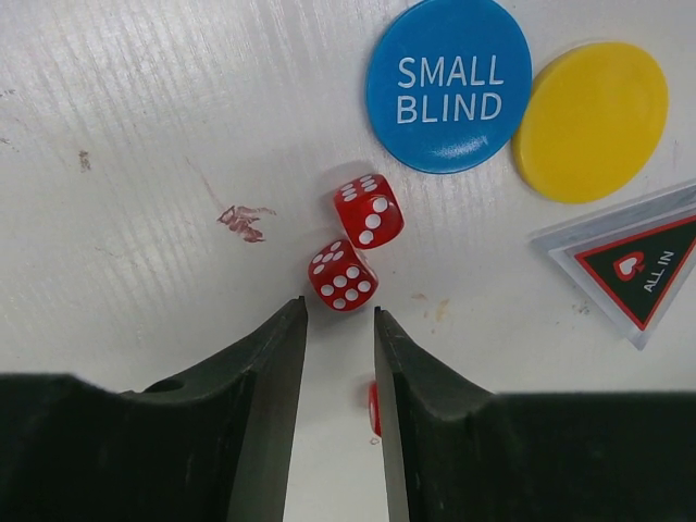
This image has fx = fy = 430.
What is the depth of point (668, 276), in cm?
16.1
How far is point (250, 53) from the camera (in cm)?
11.8
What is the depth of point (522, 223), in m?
0.15
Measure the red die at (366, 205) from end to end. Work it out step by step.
Actual size ≈ 2.2 cm
Edges: (355, 179), (382, 243)
Size in the image = √((382 − 355)² + (243 − 179)²) = 69 px
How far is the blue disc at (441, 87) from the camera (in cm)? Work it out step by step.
Actual size ≈ 5.0 cm
Edges: (367, 87), (531, 87)
Size in the image = 531 − 367 = 164 px
Distance from the camera = focal length × actual size ÷ size in the image = 430 × 5.0 ÷ 164 = 13.1 cm
